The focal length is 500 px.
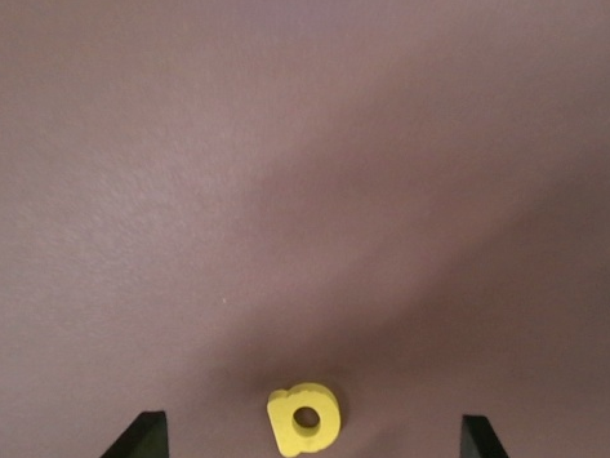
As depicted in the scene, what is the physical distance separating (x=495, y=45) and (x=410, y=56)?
30mm

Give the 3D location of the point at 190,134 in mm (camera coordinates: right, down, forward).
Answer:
(-40, -33, 183)

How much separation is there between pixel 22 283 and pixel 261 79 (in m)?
0.115

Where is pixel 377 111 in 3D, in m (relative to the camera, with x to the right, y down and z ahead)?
(0.026, -0.042, 0.177)

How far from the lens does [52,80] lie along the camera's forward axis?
7.27 inches

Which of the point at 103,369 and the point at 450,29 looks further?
the point at 103,369

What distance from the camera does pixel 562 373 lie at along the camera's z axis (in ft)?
0.594

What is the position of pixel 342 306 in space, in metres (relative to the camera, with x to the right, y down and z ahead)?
(0.014, 0.029, 0.185)

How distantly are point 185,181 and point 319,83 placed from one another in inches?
2.34

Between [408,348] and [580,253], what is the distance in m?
0.074

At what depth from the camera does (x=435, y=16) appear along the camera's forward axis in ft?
0.567

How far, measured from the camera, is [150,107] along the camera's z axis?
0.183 meters

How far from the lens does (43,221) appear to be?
0.190m

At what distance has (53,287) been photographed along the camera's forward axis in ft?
0.629

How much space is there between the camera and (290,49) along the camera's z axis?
0.177 m

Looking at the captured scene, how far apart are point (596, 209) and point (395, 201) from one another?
0.075 metres

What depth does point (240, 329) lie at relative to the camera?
188 mm

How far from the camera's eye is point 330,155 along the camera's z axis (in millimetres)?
180

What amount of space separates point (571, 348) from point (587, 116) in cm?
8.7
